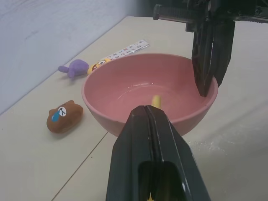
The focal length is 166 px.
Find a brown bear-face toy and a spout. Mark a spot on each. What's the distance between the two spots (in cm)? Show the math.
Brown bear-face toy: pixel (64, 118), depth ≈ 39.1 cm
Spout: pixel (155, 101), depth ≈ 18.6 cm
Difference in the image plane ≈ 19.5 cm
Depth difference = 39.1 - 18.6 = 20.5 cm
Total distance = sqrt(difference in the image plane^2 + depth difference^2) = sqrt(19.5^2 + 20.5^2) = 28.3 cm
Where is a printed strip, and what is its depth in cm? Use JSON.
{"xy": [125, 50], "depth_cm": 64.4}
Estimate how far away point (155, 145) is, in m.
0.062
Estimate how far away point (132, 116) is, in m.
0.076
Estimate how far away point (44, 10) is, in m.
0.585
